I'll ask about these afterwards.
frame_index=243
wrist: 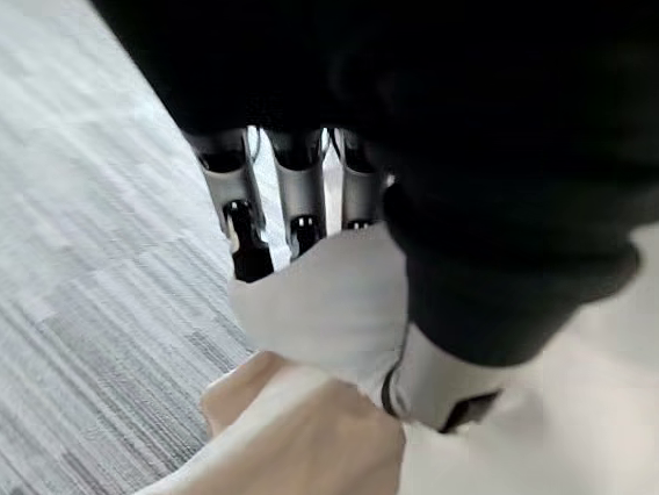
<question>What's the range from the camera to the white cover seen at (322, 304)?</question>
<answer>Somewhere near 4.8in.</answer>
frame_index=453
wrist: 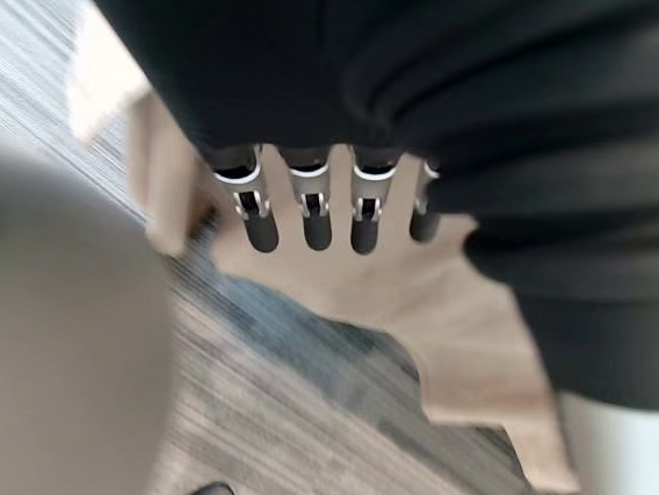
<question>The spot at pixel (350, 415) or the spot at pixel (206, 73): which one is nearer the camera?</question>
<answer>Going with the spot at pixel (206, 73).</answer>
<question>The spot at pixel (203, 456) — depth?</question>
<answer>It's about 22.3in away.</answer>
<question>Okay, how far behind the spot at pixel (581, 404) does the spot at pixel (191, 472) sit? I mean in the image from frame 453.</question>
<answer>18.7in.</answer>
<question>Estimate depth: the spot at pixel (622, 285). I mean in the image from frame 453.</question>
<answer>I'd say 2.3in.</answer>
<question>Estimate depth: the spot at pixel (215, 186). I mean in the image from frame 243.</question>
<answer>It's roughly 5.1in from the lens.</answer>
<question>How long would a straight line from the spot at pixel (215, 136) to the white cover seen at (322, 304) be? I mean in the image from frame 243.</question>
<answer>Roughly 2.5in.</answer>
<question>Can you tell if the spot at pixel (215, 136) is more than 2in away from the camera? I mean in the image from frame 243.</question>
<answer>Yes.</answer>
